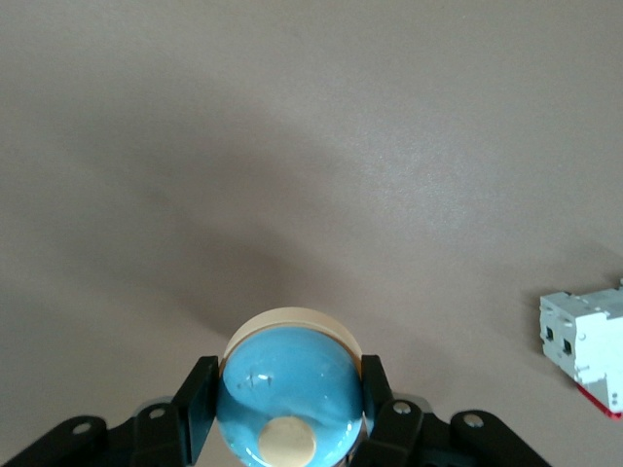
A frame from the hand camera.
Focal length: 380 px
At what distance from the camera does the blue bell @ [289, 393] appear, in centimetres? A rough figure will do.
13 cm
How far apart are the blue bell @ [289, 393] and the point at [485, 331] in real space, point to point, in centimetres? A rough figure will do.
17 cm
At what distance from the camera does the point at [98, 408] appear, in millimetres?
256 mm
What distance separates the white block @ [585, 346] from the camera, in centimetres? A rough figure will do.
21 cm
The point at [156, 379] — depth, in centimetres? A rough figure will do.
25 cm
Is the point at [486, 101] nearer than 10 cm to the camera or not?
no
